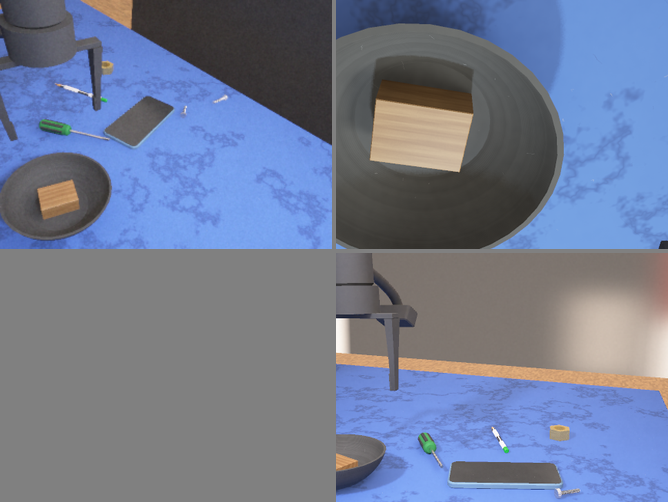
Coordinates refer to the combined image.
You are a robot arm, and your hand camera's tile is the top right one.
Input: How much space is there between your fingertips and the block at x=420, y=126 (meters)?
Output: 0.096 meters
